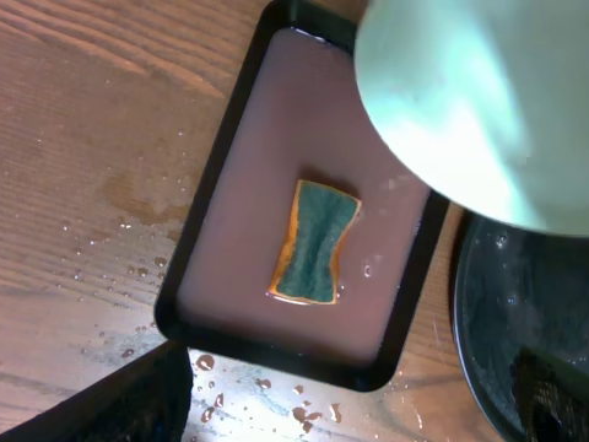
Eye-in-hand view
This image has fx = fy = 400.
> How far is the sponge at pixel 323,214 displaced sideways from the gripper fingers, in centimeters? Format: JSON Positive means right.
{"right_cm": -2.3}
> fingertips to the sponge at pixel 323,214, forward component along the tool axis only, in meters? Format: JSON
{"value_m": 0.219}
